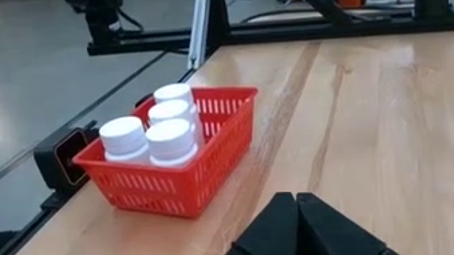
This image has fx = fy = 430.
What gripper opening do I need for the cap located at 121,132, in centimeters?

roughly 3 cm

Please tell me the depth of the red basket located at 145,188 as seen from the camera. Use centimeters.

roughly 35 cm

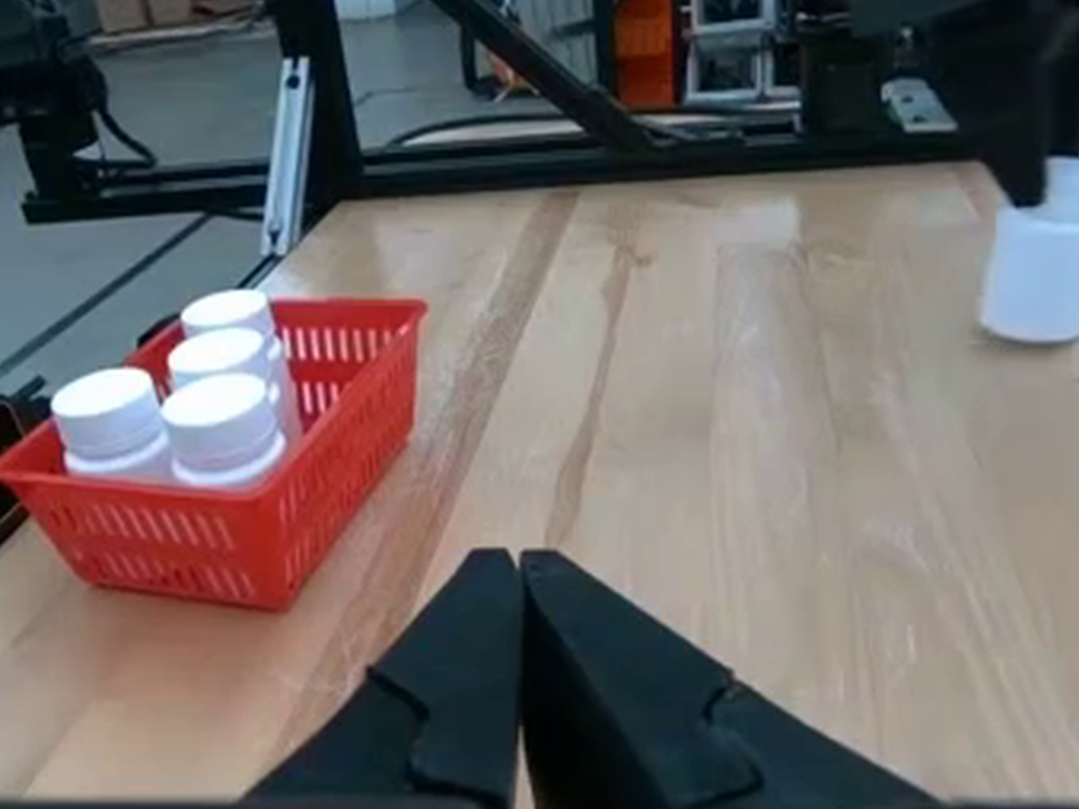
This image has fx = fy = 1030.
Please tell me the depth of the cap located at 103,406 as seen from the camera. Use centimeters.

roughly 35 cm

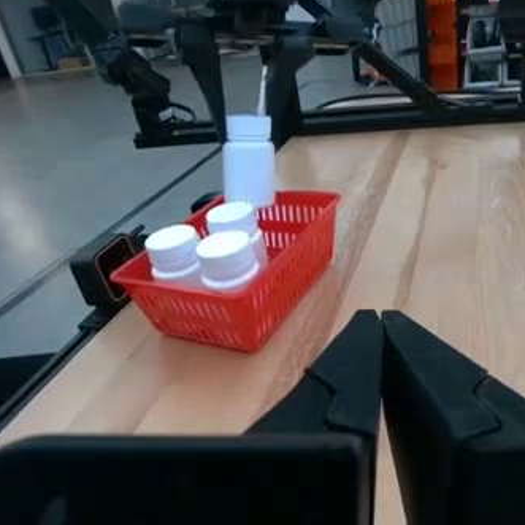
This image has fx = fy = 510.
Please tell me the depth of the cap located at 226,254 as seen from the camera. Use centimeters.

roughly 33 cm

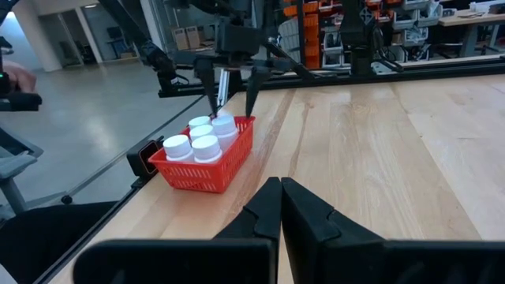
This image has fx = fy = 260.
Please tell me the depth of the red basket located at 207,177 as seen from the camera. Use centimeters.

roughly 34 cm

